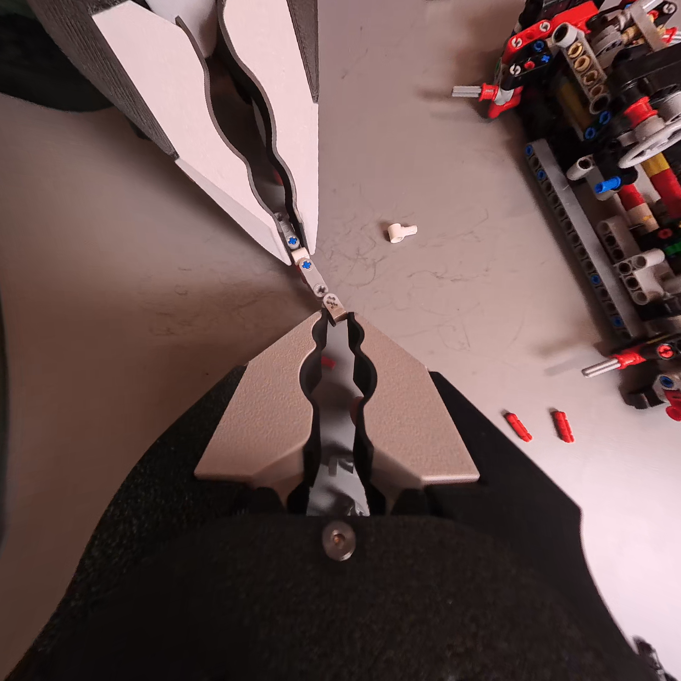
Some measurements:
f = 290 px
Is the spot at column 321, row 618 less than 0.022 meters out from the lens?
No.

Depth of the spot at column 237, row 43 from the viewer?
Approximately 10.4 centimeters.

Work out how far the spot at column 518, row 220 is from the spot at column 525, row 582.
Approximately 17.6 centimeters.

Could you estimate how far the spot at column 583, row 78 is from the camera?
Approximately 13.7 centimeters.

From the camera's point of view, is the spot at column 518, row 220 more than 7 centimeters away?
Yes.

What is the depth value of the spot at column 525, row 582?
Approximately 4.5 centimeters.

